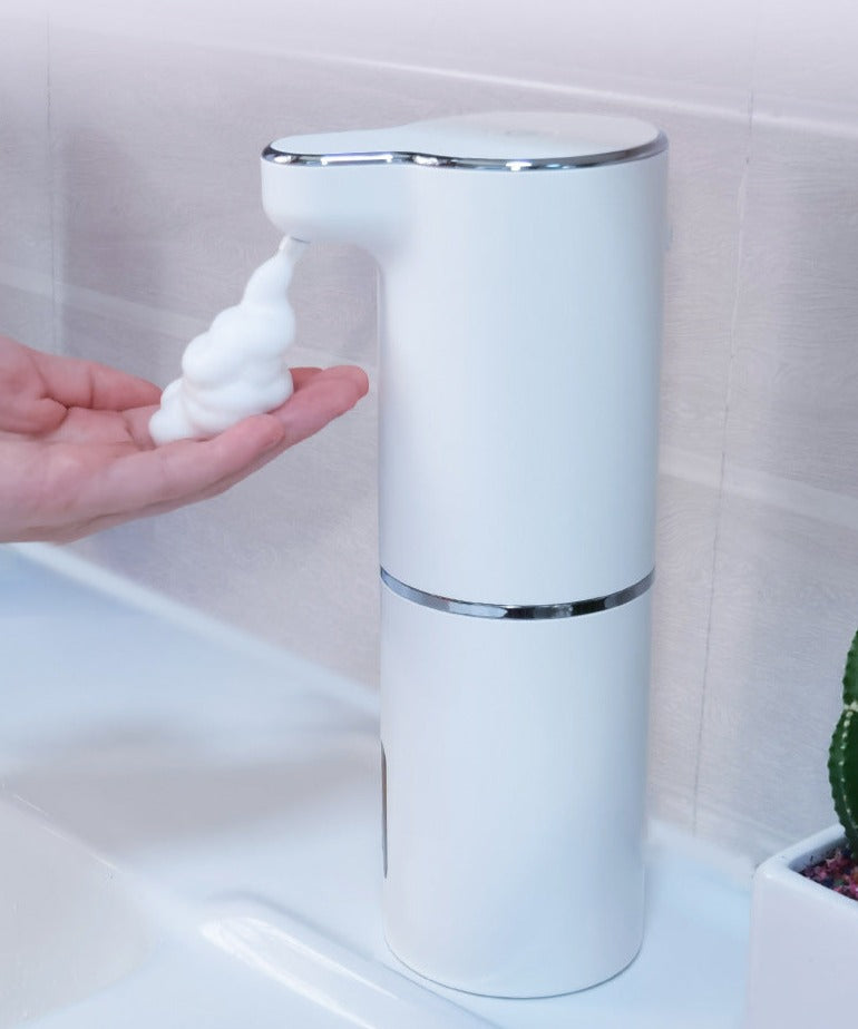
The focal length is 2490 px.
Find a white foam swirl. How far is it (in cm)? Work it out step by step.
Position in the image: (234, 359)
Edge pixels: (161, 443), (305, 245)
Span in the image = sqrt((305 - 161)^2 + (443 - 245)^2) = 245 px
Real span: about 5.7 cm
Distance = focal length * real span / span in the image = 2490 * 5.7 / 245 = 57.9 cm
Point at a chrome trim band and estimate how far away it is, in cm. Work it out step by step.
Position in the image: (473, 163)
Edge pixels: (265, 159), (666, 146)
Span in the image = sqrt((666 - 265)^2 + (159 - 146)^2) = 401 px
Real span: about 8.8 cm
Distance = focal length * real span / span in the image = 2490 * 8.8 / 401 = 54.6 cm
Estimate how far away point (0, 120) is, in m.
0.831
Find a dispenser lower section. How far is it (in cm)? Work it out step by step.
Position in the image: (515, 793)
Edge pixels: (512, 619), (515, 993)
Span in the image = sqrt((515 - 512)^2 + (993 - 619)^2) = 374 px
Real span: about 9.0 cm
Distance = focal length * real span / span in the image = 2490 * 9.0 / 374 = 59.9 cm
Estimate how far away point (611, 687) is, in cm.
59.2
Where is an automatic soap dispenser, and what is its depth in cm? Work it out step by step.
Position in the image: (509, 527)
Edge pixels: (489, 119), (529, 995)
Span in the image = sqrt((529 - 489)^2 + (995 - 119)^2) = 877 px
Real span: about 20.2 cm
Distance = focal length * real span / span in the image = 2490 * 20.2 / 877 = 57.4 cm
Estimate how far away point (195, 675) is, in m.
0.786
